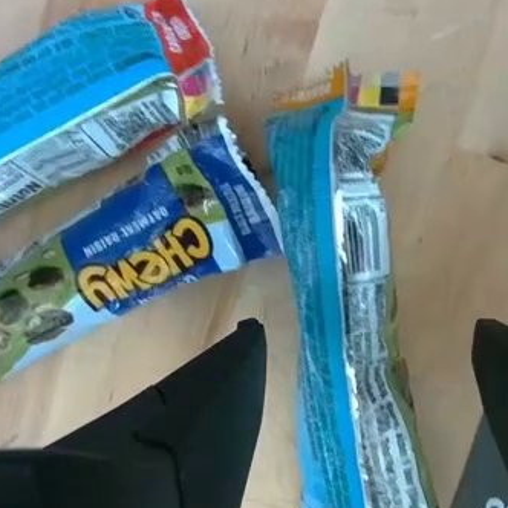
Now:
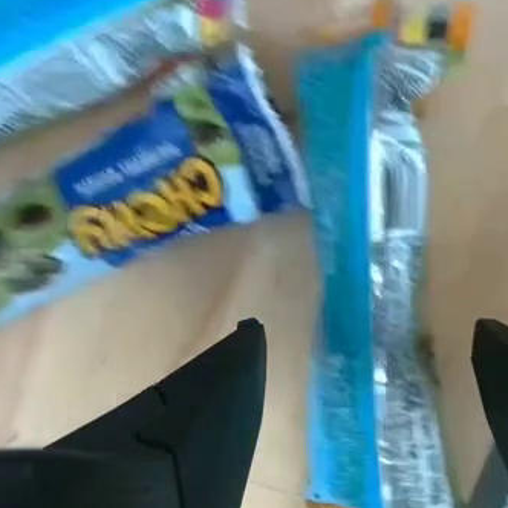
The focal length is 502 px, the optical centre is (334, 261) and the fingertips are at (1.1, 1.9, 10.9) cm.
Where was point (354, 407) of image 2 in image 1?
[334, 431]
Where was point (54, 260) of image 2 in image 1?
[66, 314]
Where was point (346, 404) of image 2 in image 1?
[327, 428]
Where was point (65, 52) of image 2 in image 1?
[65, 133]
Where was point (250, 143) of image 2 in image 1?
[231, 200]
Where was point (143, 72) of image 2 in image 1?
[134, 143]
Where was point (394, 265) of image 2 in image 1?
[362, 305]
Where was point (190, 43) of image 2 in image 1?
[174, 117]
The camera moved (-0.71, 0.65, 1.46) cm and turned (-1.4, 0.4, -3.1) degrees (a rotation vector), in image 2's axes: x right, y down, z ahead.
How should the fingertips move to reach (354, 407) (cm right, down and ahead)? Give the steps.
Same point in image 1: (334, 431)
Lens distortion: small
Without the rotation = (334, 431) rotated by (1.4, -0.4, 3.1) degrees = (322, 417)
Disparity in x = 322 - 354 = -32 px
Pixels from centre = 322 - 334 = -12 px
Depth = (focal length * move right - pixels from centre * move ahead) / disparity = (502 * (-0.71) - (-12) * 1.46) / (-32) = (-356.42 - (-17.52)) / (-32) = -338.9 / (-32) = 10.6 cm
Right of the camera = (x - centre x) * depth / focal length = (354 - 334) * 10.6 / 502 = 0.4 cm
Down from the camera = (y - centre y) * depth / focal length = (407 - 261) * 10.6 / 502 = 3.1 cm
Offset = (right, down, depth) - fingertips = (0.4, 3.1, 10.6) - (1.1, 1.9, 10.9) = (-0.7, 1.2, -0.3) cm
If I closed now, would that point be between the fingertips? maybe
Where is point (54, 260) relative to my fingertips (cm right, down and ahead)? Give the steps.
Same point in image 1: (66, 314)
Lens distortion: small
Without the rotation = (66, 314) rotated by (1.4, -0.4, 3.1) degrees = (60, 287)
Disparity in y = 287 - 260 = 27 px
Pixels from centre = 287 - 261 = 26 px
Depth = (focal length * move down - pixels from centre * move ahead) / disparity = (502 * 0.65 - 26 * 1.46) / 27 = (326.3 - 37.96) / 27 = 288.34 / 27 = 10.7 cm
Right of the camera = (x - centre x) * depth / focal length = (54 - 334) * 10.7 / 502 = -6.0 cm
Down from the camera = (y - centre y) * depth / focal length = (260 - 261) * 10.7 / 502 = 0.0 cm
Offset = (right, down, depth) - fingertips = (-6.0, 0.0, 10.7) - (1.1, 1.9, 10.9) = (-7.1, -1.9, -0.2) cm
If I closed now, would that point be between the fingertips? no
